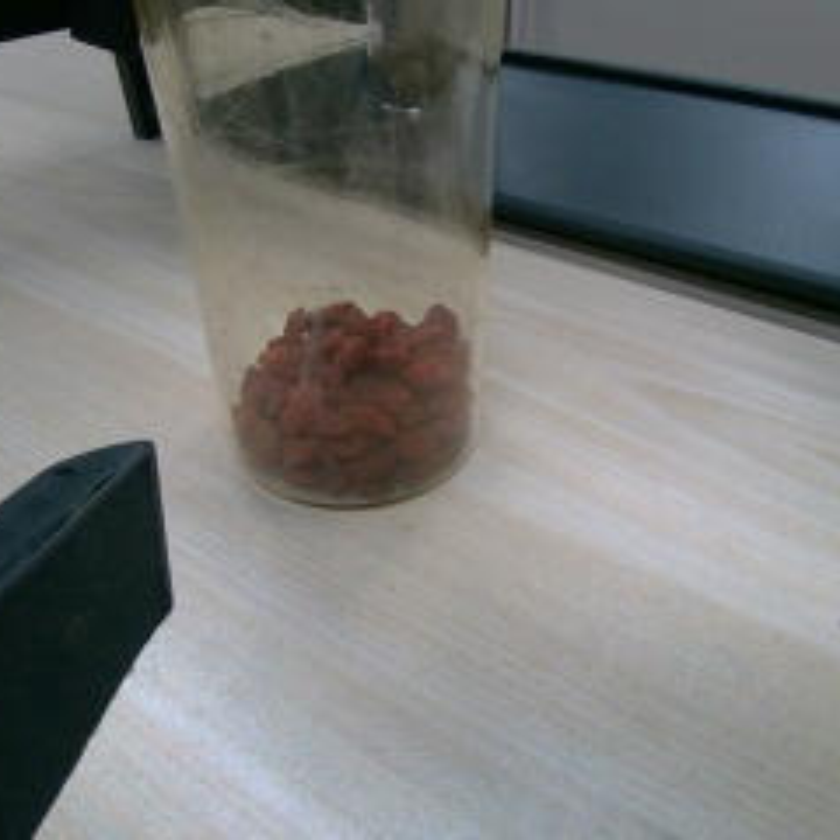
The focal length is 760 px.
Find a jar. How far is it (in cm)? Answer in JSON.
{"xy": [320, 96], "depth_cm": 12.7}
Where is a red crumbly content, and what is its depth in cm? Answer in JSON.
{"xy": [351, 414], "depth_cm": 16.3}
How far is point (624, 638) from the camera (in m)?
0.151
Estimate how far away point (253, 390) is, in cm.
16.5
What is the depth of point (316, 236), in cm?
14.1
